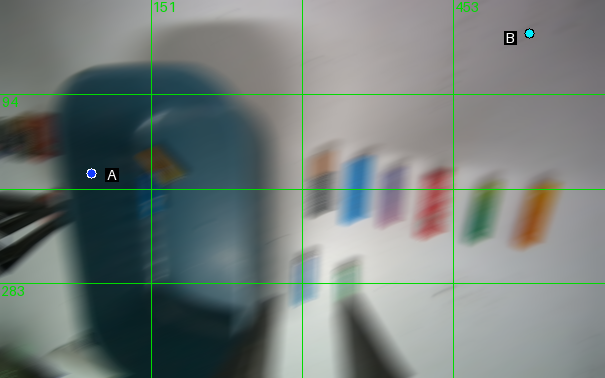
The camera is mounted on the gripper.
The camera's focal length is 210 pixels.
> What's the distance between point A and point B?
13.9 inches
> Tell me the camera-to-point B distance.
5.5 inches
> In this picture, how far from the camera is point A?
7.5 inches
